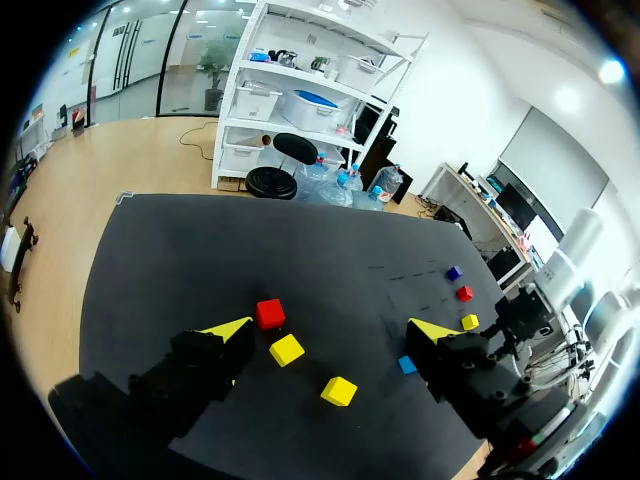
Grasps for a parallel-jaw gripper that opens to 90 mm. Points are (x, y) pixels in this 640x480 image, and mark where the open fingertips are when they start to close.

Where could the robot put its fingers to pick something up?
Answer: [[249, 321], [286, 314]]

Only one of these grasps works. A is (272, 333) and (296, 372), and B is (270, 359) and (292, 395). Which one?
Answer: A

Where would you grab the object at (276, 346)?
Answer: [[267, 363], [300, 342]]

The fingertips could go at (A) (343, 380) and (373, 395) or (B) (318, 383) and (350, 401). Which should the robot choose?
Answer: B

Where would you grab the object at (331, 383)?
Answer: [[318, 379], [351, 402]]

